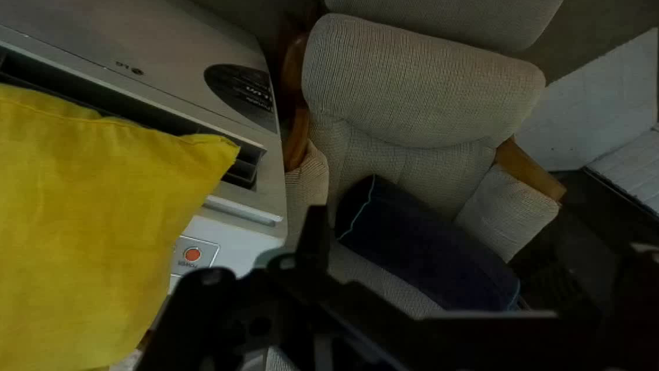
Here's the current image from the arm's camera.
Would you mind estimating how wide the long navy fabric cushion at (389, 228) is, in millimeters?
161 millimeters

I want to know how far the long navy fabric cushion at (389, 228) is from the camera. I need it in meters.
0.894 meters

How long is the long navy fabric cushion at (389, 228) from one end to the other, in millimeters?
467 millimeters

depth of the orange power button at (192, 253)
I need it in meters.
0.479 meters

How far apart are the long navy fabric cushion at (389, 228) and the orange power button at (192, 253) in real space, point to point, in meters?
0.483 meters

